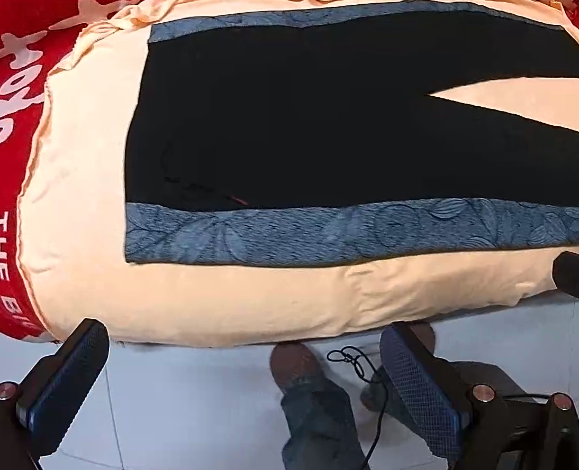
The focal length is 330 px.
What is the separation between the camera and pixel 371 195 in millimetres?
306

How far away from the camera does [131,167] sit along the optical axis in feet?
1.047

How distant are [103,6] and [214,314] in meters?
0.527

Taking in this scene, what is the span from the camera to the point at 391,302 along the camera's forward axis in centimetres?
35.5

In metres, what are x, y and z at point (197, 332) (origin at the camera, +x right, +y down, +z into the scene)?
(-0.104, 0.114, 0.356)

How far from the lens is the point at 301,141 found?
12.73 inches

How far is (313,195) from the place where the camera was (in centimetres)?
31.3

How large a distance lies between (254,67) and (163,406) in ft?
2.666

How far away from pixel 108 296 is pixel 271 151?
0.805ft

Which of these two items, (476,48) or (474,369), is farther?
(474,369)

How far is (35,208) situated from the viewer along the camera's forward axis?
1.092 ft

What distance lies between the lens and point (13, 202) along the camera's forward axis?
340 millimetres

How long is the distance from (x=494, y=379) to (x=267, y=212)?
0.844 meters

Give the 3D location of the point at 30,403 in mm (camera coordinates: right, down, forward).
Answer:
(-62, 44, 54)

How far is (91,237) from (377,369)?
0.703 meters

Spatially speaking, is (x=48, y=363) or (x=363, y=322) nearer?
(x=48, y=363)

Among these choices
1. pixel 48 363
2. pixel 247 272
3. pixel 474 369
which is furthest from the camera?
pixel 474 369

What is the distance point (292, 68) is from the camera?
0.356 m

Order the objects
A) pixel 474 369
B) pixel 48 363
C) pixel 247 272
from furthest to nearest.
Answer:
pixel 474 369, pixel 247 272, pixel 48 363

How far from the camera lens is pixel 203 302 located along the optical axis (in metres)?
0.335

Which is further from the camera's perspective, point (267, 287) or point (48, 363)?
point (267, 287)

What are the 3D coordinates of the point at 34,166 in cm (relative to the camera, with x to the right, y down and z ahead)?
(-35.0, -9.4, 34.4)

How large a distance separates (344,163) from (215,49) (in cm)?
23.0
